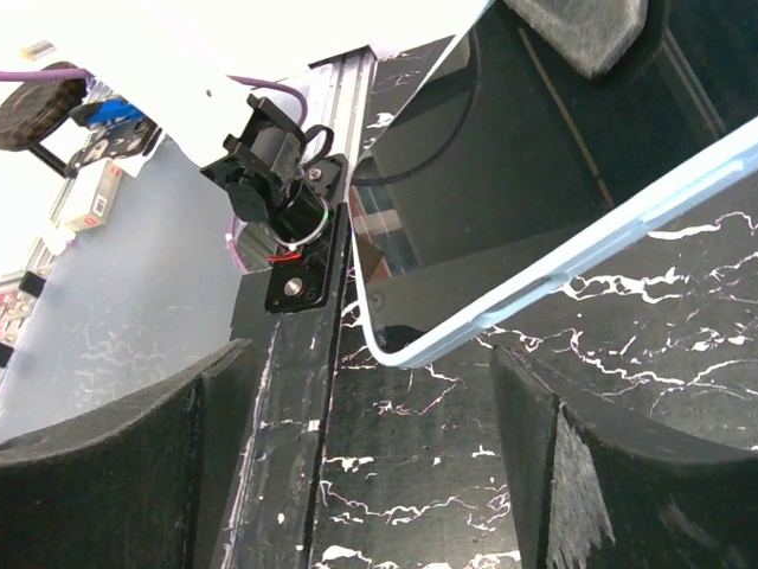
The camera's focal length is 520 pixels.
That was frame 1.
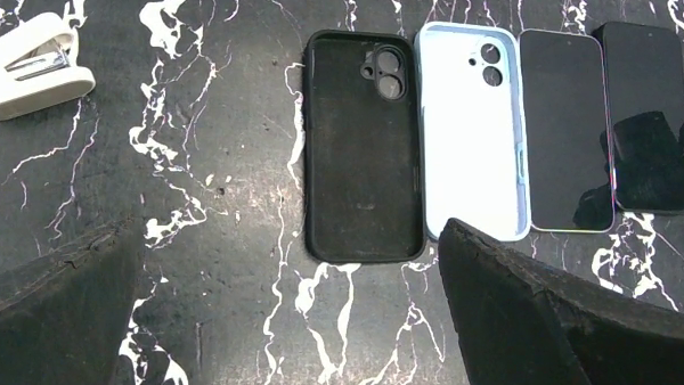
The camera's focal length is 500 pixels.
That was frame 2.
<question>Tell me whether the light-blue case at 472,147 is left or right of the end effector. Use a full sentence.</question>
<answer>In this image, the light-blue case at 472,147 sits on the gripper's right.</answer>
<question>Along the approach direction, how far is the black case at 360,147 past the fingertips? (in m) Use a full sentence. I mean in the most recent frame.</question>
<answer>The black case at 360,147 lies ahead of the gripper tips, along the gripper axis, by 0.134 m.</answer>
